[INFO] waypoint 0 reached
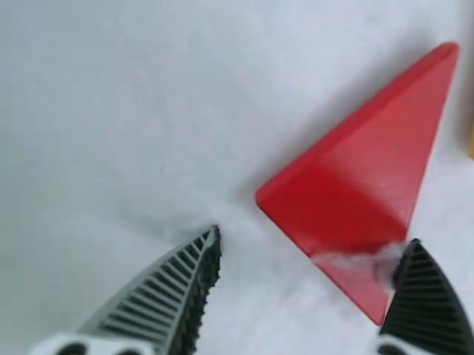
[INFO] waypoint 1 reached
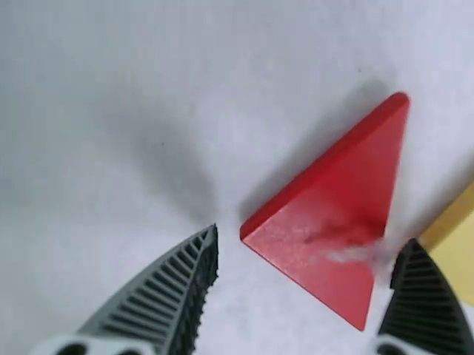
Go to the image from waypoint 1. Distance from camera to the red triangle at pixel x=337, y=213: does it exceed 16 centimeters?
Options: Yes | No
No
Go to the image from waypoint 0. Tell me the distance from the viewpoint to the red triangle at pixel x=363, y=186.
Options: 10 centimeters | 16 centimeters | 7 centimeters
10 centimeters
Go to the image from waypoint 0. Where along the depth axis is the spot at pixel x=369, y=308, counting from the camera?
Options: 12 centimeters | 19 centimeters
12 centimeters
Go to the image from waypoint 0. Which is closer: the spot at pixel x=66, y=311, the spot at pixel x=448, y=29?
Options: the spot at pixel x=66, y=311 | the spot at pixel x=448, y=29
the spot at pixel x=448, y=29
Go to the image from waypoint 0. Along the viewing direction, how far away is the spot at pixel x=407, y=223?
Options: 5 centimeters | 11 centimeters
11 centimeters
